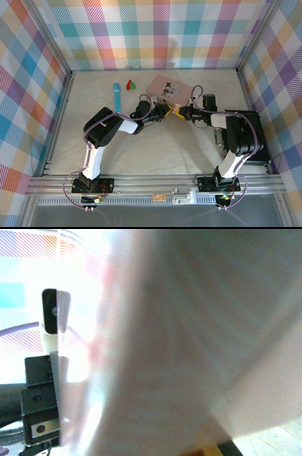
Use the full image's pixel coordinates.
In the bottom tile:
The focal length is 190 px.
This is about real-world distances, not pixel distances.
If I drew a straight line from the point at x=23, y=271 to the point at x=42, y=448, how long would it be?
around 0.664 metres
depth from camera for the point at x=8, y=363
around 0.674 metres
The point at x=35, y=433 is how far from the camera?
around 0.142 metres
